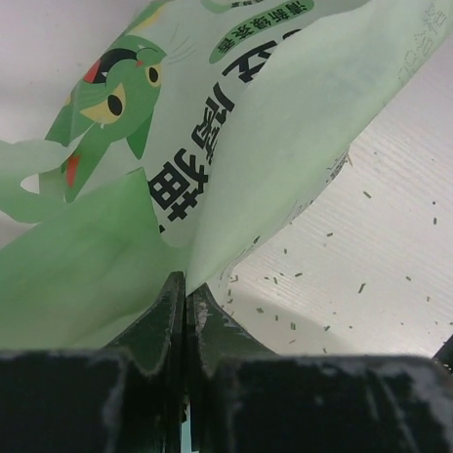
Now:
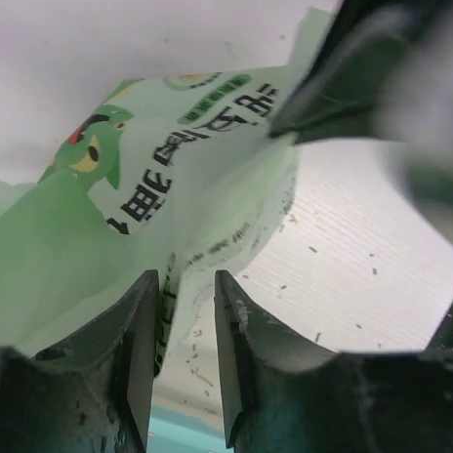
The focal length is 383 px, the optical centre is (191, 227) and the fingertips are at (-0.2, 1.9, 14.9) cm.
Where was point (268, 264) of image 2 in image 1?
[316, 209]
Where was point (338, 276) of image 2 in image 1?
[392, 225]
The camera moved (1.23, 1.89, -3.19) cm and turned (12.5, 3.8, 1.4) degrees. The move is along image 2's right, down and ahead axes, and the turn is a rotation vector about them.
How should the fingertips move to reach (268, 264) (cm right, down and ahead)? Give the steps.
In image 1: (316, 209)
Lens distortion: small
Corrected for the turn = (316, 209) rotated by (-12.5, -3.8, -1.4) degrees = (290, 290)
Parallax in y = 290 - 264 = 26 px
Pixels from centre = 290 - 227 = 63 px
Depth = (focal length * move down - pixels from centre * move ahead) / parallax = (383 * 1.89 - 63 * (-3.19)) / 26 = (723.87 - (-200.97)) / 26 = 924.84 / 26 = 35.6 cm
Right of the camera = (x - centre x) * depth / focal length = (268 - 191) * 35.6 / 383 = 7.2 cm
Down from the camera = (y - centre y) * depth / focal length = (264 - 227) * 35.6 / 383 = 3.4 cm
Offset = (right, down, depth) - fingertips = (7.2, 3.4, 35.6) - (-0.2, 1.9, 14.9) = (7.4, 1.5, 20.7) cm
Between the fingers? no
